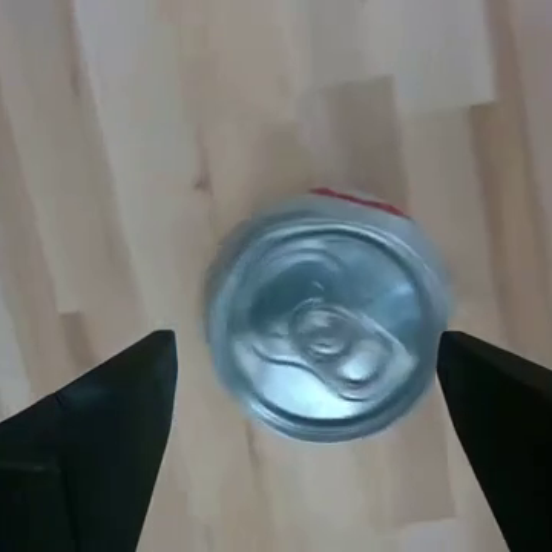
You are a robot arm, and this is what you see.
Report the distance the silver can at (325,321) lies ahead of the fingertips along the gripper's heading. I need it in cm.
0.6 cm
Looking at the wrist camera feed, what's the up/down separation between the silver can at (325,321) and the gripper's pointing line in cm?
up by 0.6 cm
